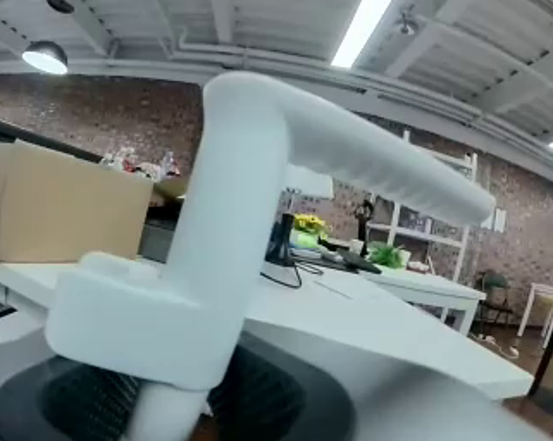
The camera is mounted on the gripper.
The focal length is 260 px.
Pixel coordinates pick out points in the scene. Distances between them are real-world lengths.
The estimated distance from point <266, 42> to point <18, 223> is 3.6 m.
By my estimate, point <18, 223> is 0.2 m from the camera.
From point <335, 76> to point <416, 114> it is 1.3 m.
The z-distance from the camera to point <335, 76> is 2.9 m.
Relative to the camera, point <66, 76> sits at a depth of 2.8 m.
